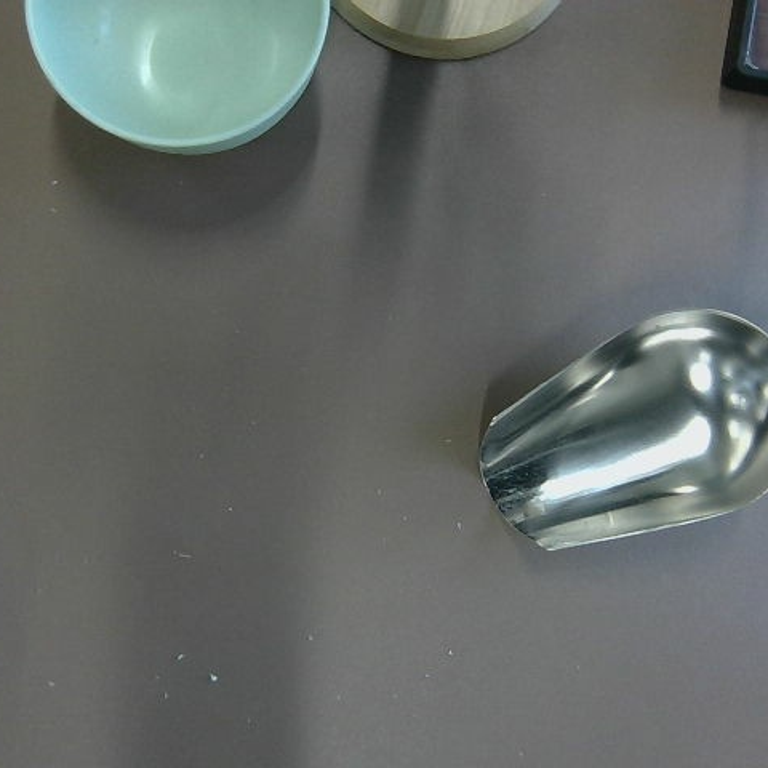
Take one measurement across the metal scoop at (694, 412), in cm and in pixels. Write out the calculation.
True span ≈ 10.5 cm
Opposite edges: (673, 313), (717, 516)
Span in pixels = sqrt((717 - 673)^2 + (516 - 313)^2) = 208 px
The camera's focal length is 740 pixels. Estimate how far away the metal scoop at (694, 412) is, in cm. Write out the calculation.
Depth = focal length * true span / span in pixels = 740 * 10.5 / 208 = 37.4 cm
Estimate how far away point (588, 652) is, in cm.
37.8
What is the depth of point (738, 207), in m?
0.394
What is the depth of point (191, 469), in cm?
37.6
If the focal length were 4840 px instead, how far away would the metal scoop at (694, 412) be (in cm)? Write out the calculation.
Depth = focal length * true span / span in pixels = 4840 * 10.5 / 208 = 244.3 cm
